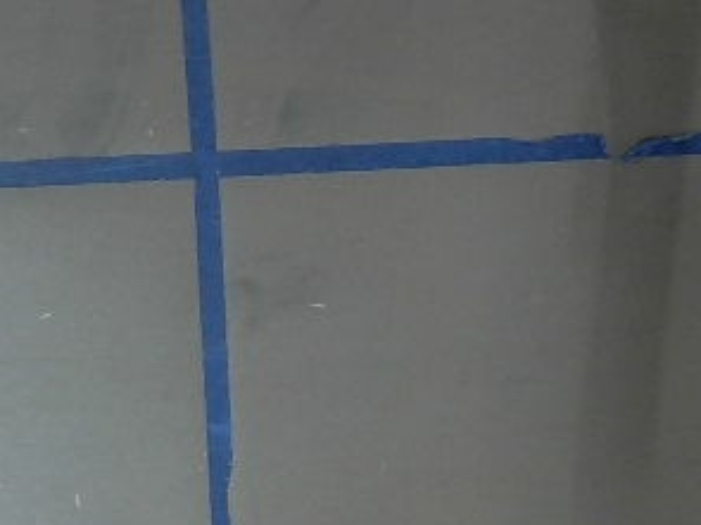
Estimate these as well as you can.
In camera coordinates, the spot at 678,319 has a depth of 441 millimeters.
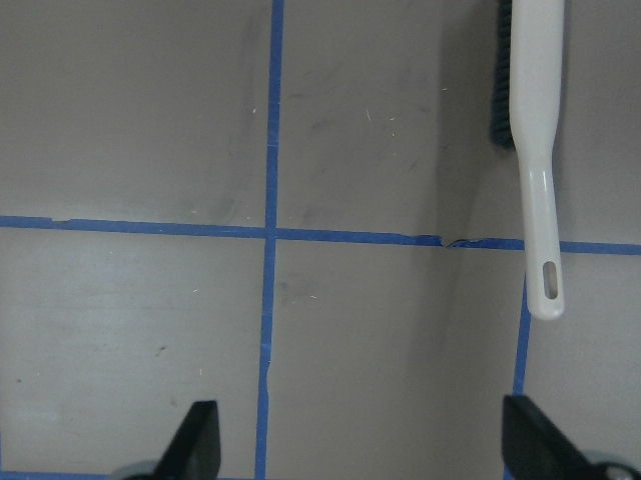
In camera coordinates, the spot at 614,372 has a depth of 439 millimeters.
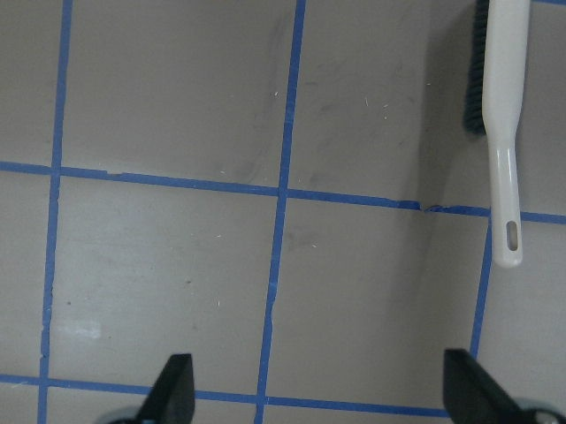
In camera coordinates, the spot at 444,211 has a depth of 456 millimeters.
